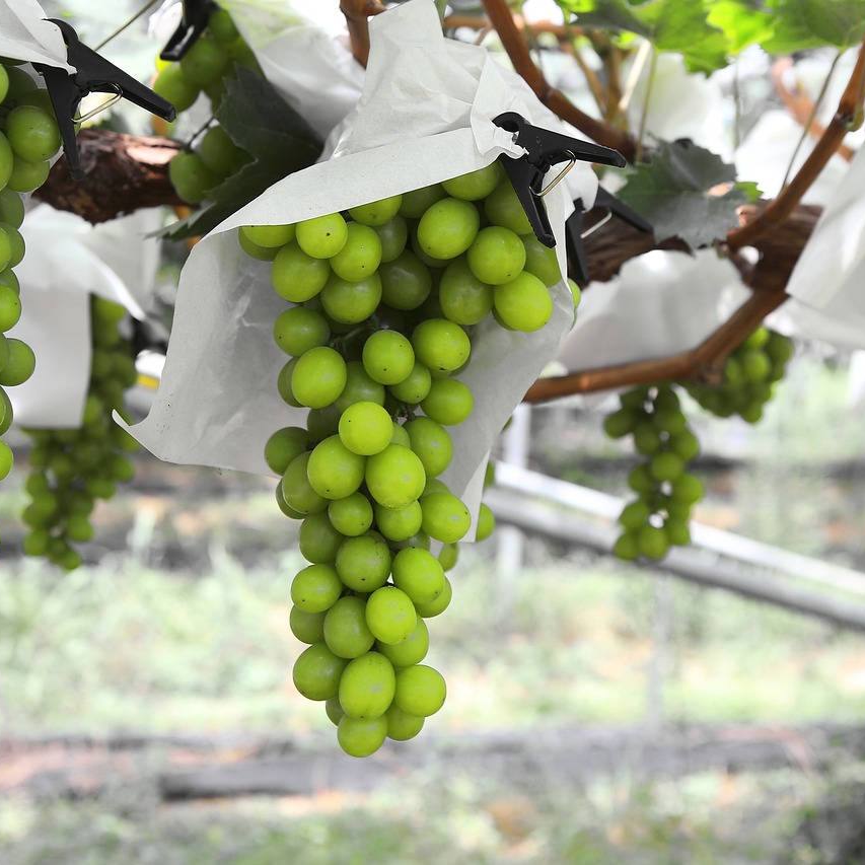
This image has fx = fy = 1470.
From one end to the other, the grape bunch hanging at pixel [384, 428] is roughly 24.8cm.
